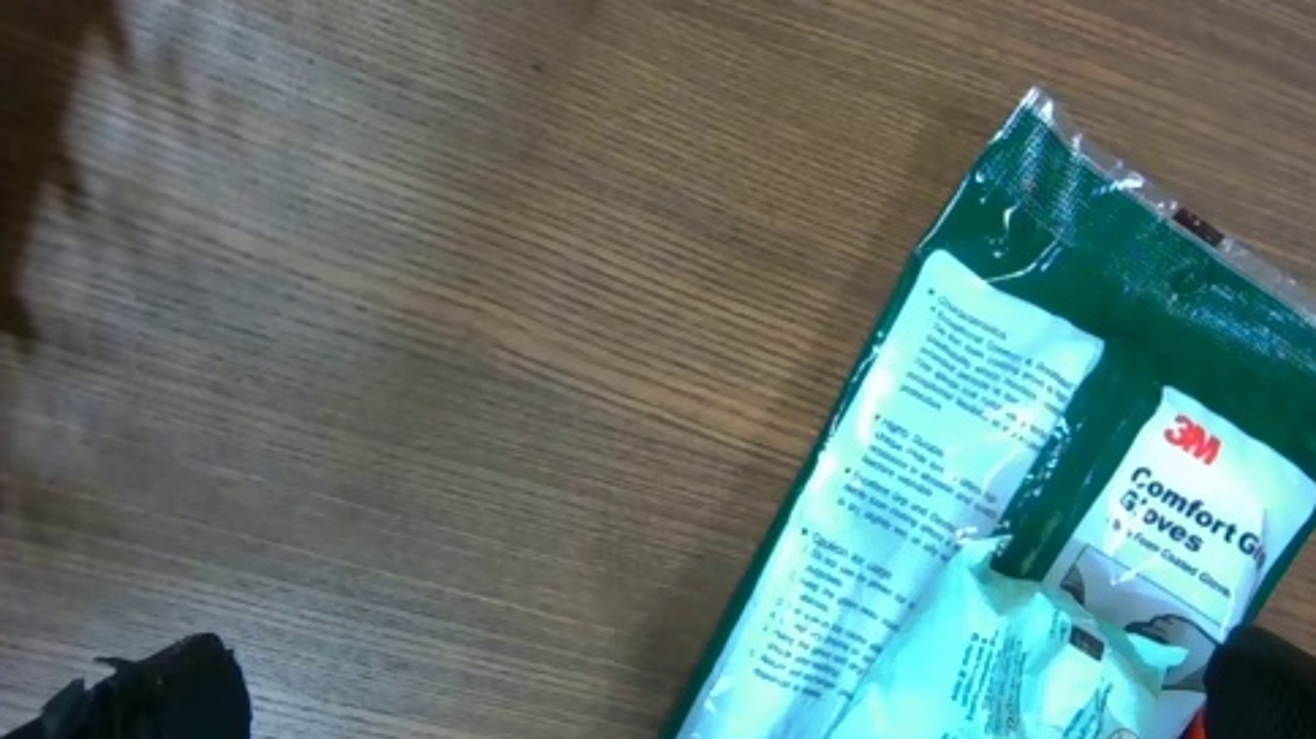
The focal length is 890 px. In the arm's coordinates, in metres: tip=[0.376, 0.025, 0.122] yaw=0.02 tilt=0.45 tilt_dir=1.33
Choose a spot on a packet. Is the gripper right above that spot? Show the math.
Packet: pixel (1091, 346)
Spot straight below the gripper: (679, 488)
Offset right in the image ≈ 0.105 m
Offset up in the image ≈ 0.039 m
Image right, in the arm's axes = (cos(yaw), sin(yaw)) = (cos(0.02), sin(0.02)) = (1.000, 0.020)
Image up, in the arm's axes = (-sin(yaw), cos(yaw)) = (-0.020, 1.000)
Move = offset right × image right + offset up × image up = 0.105 × (1.000, 0.020) + 0.039 × (-0.020, 1.000) = (0.104, 0.041) m
New position = tip + move = (0.376, 0.025) + (0.104, 0.041) = (0.480, 0.066) m
Length of the move = √(0.104² + 0.041²) = 0.112 m
Lined up (within 0.02 m)? 0.112 ≥ 0.02, so no
